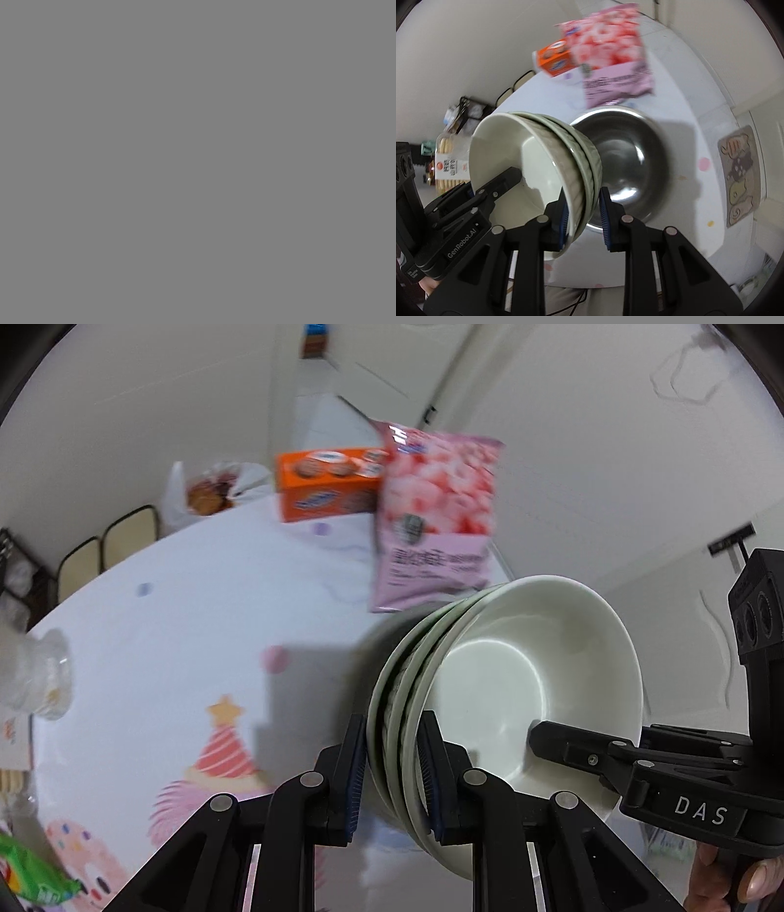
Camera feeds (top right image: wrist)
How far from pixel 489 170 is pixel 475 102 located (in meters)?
1.103

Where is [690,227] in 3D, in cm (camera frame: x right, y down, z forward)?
(19.2, 13.4, 19.1)

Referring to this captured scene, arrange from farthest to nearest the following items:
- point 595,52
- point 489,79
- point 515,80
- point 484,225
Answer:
point 515,80
point 489,79
point 595,52
point 484,225

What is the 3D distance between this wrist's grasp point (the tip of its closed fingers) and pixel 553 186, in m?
0.029

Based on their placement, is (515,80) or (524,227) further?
(515,80)

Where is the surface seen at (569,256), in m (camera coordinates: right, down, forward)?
(-0.030, 0.231, 0.272)

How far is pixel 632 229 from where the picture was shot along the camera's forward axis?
67 mm

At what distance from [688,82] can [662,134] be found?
0.153m

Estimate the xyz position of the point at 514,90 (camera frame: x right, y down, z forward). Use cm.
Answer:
(-51.1, -46.4, 95.5)

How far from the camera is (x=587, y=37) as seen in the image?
0.163 metres

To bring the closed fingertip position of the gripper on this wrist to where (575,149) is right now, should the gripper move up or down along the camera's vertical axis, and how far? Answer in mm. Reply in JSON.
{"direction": "up", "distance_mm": 38}

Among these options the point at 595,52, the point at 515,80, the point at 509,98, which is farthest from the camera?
the point at 515,80

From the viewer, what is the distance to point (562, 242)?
0.216 feet

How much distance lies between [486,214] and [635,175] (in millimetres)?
214

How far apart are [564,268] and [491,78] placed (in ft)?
3.613

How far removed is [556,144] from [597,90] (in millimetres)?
158

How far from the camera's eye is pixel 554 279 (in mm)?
286

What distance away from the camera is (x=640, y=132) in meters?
0.203

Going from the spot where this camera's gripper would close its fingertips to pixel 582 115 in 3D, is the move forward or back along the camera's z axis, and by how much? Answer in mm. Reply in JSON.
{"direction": "forward", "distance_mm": 83}

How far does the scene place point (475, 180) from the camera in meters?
0.115

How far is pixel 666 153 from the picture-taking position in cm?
17.0

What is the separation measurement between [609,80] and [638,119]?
0.070 meters

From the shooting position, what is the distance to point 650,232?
6.8 cm

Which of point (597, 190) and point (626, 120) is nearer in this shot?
point (597, 190)

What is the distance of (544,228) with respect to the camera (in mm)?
71

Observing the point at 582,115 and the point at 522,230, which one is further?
the point at 582,115

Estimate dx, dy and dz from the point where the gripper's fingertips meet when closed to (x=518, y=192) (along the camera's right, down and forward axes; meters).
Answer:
(-0.070, 0.005, 0.017)
